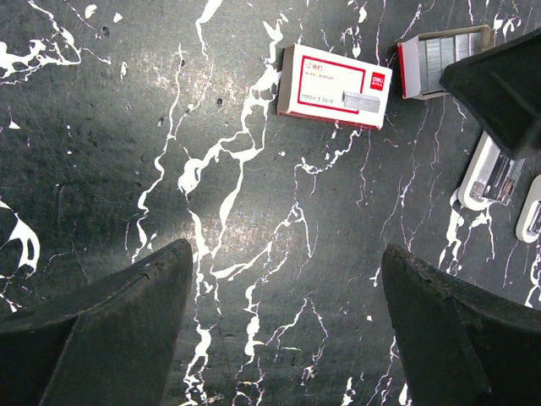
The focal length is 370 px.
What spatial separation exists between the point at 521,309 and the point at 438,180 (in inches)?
8.68

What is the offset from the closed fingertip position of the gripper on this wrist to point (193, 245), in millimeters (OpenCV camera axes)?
(-52, 6, 72)

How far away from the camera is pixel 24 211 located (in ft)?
0.611

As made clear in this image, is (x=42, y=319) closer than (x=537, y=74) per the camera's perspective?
Yes

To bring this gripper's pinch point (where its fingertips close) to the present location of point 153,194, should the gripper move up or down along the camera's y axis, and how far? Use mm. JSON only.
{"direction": "up", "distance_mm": 24}

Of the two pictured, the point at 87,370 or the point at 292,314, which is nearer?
the point at 87,370

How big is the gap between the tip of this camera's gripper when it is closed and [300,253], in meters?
0.102

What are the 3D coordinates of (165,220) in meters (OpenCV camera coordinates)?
(-0.059, 0.010, 0.212)

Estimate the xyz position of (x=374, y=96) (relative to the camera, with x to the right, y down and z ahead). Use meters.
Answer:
(0.065, -0.067, 0.225)

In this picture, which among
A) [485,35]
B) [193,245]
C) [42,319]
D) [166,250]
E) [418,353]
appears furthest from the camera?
[485,35]

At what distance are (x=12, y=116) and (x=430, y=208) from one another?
27.4 centimetres

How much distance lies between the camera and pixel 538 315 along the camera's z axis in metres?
0.075

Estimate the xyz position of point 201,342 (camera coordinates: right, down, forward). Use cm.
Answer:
(-4.4, 9.0, 23.6)

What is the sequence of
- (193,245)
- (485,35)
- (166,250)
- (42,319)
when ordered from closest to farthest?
(42,319) < (166,250) < (193,245) < (485,35)

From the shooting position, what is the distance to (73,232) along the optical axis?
0.196m

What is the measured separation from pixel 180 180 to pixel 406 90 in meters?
0.159

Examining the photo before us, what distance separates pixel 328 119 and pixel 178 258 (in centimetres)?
13.5

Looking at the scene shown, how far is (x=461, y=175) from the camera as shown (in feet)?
0.945

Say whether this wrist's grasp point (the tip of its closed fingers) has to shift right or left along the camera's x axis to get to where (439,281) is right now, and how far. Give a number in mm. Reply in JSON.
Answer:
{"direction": "right", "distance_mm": 40}

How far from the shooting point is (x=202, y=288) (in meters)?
0.229

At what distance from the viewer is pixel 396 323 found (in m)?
0.126

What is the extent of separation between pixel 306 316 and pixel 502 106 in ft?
0.598

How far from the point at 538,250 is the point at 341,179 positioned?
0.251 metres

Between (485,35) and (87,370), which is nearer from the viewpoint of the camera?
(87,370)

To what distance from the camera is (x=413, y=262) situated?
114 mm

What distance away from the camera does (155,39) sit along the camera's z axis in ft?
0.625

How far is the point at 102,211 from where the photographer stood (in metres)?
0.199
